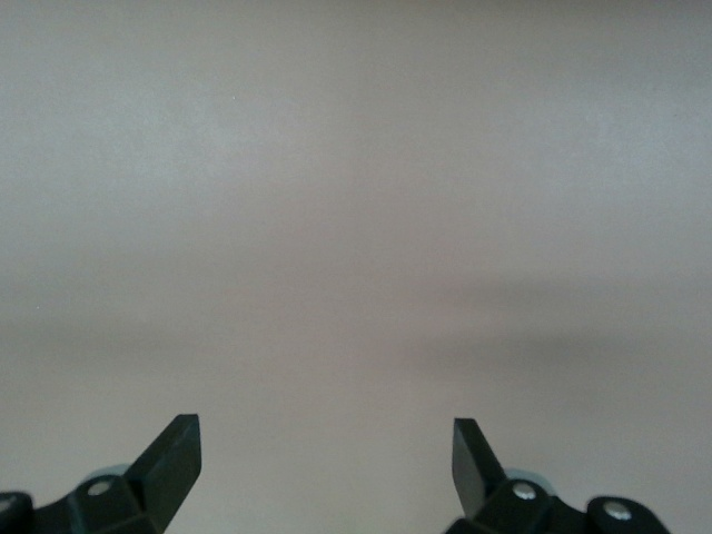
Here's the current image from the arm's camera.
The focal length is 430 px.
Q: depth from camera for point x=347, y=506
Round it.
A: Looks like 24 inches.
Q: I want to know how far point x=58, y=356 is from the camera. Round it.
A: Maybe 22 inches.
Q: Could you estimate how far point x=666, y=216 is from the camera? Round it.
A: Roughly 21 inches from the viewpoint.
Q: Is the camera more than 10 inches away from point x=531, y=80?
A: Yes
Q: Could you check if point x=46, y=365 is closer to the camera than 50 inches?
A: Yes
